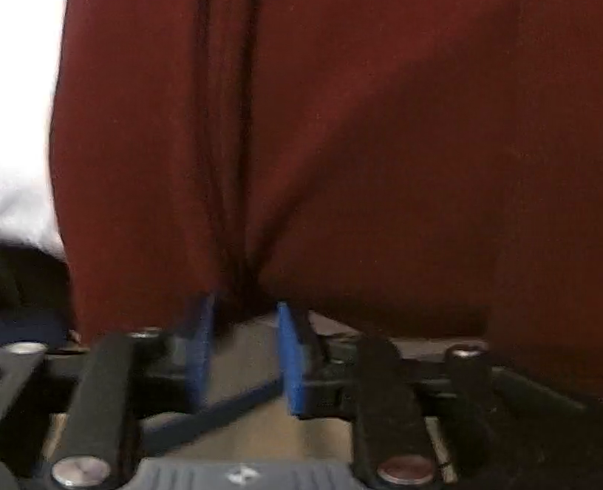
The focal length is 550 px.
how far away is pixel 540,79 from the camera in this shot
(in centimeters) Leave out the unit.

10.8

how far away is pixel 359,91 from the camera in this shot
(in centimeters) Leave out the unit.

12.5

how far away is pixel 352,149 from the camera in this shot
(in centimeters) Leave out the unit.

12.8

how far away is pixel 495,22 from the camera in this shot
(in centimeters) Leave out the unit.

11.1

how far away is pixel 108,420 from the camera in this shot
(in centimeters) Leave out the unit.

6.7

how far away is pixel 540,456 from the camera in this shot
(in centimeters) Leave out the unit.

5.9

